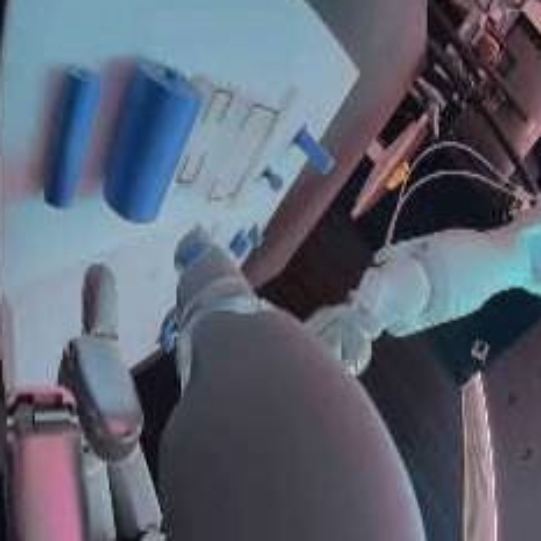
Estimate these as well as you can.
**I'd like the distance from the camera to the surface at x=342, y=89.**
37.2 cm

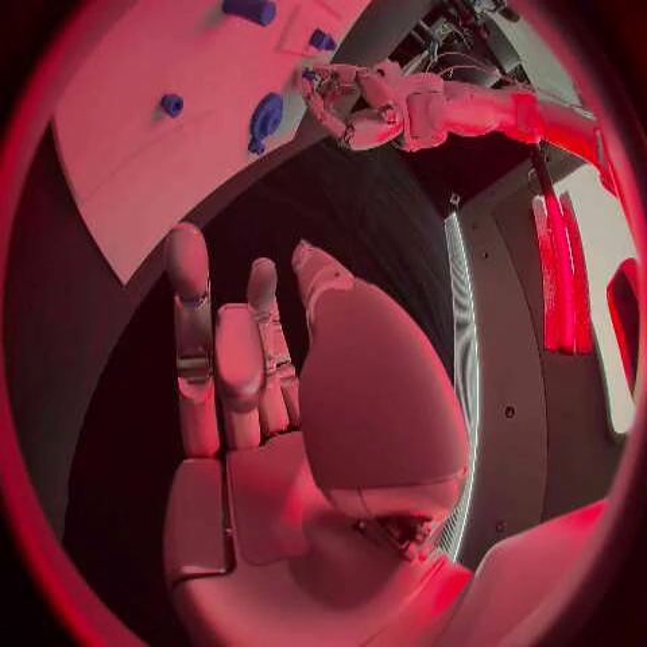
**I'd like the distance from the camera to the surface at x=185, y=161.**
12.7 cm

